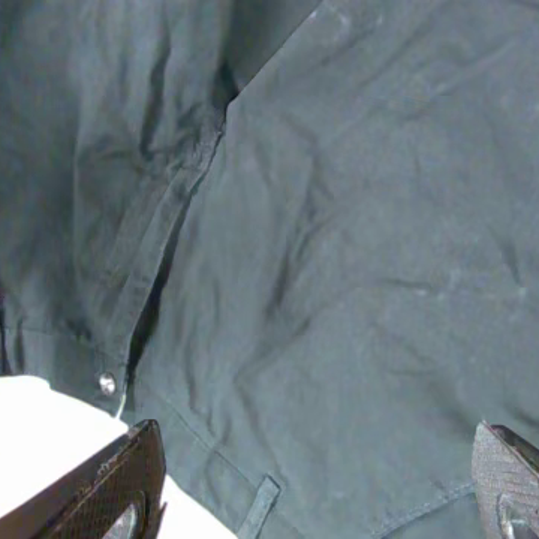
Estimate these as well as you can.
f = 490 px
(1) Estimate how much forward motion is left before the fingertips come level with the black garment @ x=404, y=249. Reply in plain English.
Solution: The forward offset of the black garment @ x=404, y=249 from the gripper's fingertips along the approach axis is 167 millimetres.
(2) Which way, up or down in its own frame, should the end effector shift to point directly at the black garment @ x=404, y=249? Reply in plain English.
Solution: To aim directly at the black garment @ x=404, y=249, the end effector must shift, in its own frame, down.
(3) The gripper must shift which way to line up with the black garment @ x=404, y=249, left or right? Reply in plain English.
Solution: The black garment @ x=404, y=249 lies to the gripper's right.
